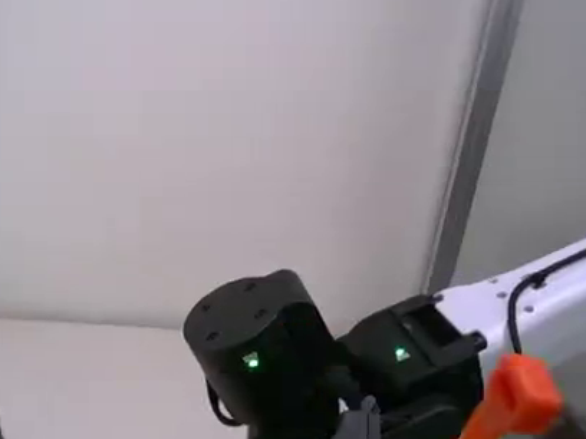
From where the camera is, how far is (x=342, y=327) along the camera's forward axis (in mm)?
1048

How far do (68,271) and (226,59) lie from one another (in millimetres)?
455

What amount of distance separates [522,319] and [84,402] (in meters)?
0.669

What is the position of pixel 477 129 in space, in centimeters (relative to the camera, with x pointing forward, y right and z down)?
(88.7, 28.6, -13.9)

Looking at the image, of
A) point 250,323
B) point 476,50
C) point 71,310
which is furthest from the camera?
point 71,310

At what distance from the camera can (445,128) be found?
92.3 cm

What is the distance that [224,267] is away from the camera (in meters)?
0.979

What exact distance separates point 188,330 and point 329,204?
2.198ft

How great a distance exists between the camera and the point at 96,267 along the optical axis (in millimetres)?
960

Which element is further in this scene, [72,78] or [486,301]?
[72,78]

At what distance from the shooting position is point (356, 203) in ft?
3.140

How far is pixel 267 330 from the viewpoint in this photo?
279 mm

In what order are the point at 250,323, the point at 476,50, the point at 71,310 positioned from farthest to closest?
the point at 71,310, the point at 476,50, the point at 250,323

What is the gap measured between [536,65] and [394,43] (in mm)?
215

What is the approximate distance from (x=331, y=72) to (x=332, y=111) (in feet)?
0.197

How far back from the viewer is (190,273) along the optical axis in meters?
0.978

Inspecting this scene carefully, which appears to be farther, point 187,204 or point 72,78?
point 187,204

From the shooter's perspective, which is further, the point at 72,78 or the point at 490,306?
the point at 72,78

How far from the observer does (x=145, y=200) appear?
3.025 feet

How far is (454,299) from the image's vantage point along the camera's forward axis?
1.196 ft

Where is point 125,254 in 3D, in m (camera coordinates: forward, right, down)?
(0.955, -0.289, 0.061)

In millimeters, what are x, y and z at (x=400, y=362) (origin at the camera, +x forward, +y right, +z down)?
(328, 62, 83)

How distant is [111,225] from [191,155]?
0.186 metres
